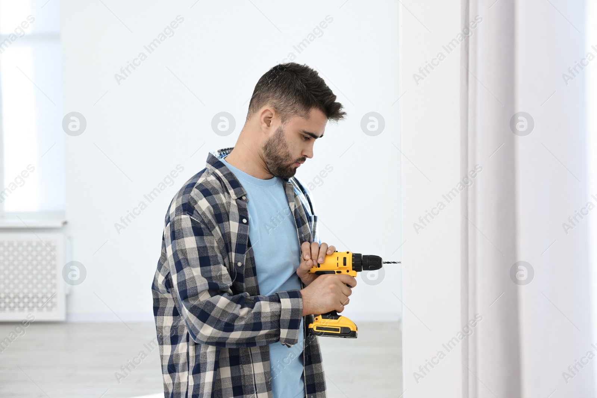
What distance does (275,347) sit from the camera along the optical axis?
1.05m

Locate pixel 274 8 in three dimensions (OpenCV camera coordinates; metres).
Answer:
(-0.19, -1.57, 3.70)

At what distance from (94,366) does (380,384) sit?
1862 millimetres

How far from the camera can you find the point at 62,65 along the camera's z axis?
149 inches

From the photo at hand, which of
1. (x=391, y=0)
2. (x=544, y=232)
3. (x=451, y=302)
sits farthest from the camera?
(x=391, y=0)

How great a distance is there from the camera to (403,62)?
104 cm

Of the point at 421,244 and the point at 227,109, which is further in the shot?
the point at 227,109

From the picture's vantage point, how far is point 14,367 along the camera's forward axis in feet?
9.71

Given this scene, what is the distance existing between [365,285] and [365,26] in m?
2.12

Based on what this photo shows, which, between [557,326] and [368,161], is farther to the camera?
[368,161]

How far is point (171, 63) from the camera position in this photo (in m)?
3.77

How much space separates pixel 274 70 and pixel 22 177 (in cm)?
374

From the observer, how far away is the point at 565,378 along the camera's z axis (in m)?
0.82

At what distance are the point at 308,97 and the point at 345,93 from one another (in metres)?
2.71

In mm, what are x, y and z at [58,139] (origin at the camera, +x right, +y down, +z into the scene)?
(-2132, -531, 4000)

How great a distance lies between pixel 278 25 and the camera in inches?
146

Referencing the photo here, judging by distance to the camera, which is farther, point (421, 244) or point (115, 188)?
point (115, 188)

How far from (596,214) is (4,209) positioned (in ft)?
14.9

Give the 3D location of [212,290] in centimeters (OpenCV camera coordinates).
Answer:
(-17, 19, 92)

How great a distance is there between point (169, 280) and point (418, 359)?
598 mm

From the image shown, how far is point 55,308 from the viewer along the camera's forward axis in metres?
3.78

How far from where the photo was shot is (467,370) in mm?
1012

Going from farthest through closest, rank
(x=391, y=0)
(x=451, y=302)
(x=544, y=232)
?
(x=391, y=0), (x=451, y=302), (x=544, y=232)
